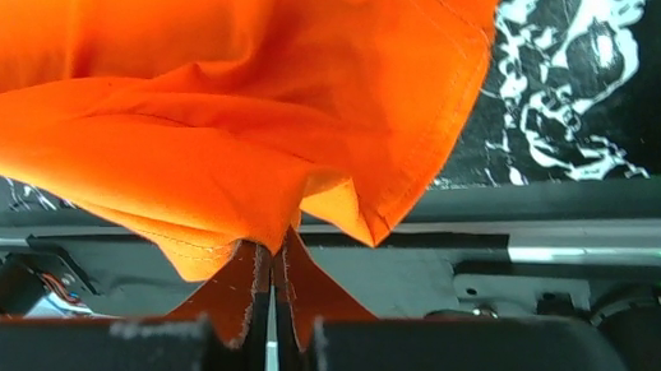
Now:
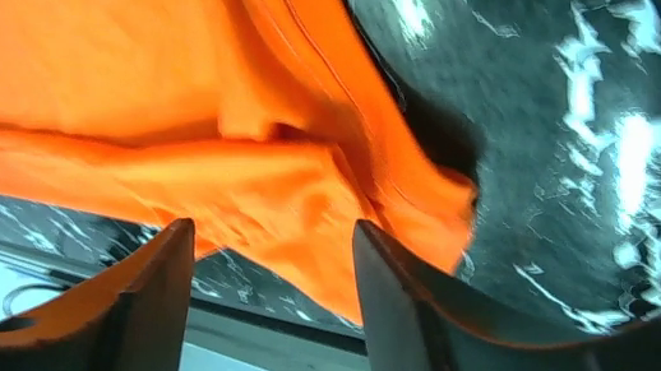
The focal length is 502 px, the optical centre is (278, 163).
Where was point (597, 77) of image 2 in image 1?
out of view
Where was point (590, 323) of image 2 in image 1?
[508, 28]
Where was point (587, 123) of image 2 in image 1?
out of view
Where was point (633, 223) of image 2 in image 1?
out of view
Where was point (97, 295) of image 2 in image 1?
on the gripper
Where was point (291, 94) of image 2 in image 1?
out of view
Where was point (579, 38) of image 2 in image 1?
out of view
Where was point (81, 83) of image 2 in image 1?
out of view
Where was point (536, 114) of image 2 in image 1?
out of view
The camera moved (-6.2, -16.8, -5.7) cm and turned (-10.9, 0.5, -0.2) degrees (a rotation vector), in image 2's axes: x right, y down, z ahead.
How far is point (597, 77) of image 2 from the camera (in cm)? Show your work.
Match in image 1: out of view, so can't triangulate
Depth by eye ≈ 14.8 cm
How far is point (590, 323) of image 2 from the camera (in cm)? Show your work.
Match in image 1: (508, 28)
Lens distortion: small
Corrected for the turn = (508, 28) rotated by (10.9, -0.5, 0.2) degrees = (520, -80)
Disparity in y = -80 - 323 = -403 px
Pixels from centre = -80 - 163 = -243 px
Depth = (focal length · move down - pixels from centre · move ahead) / disparity = (502 · (-16.8) - (-243) · (-5.7)) / (-403) = (-8433.6 - 1385.1) / (-403) = -9818.7 / (-403) = 24.4 cm
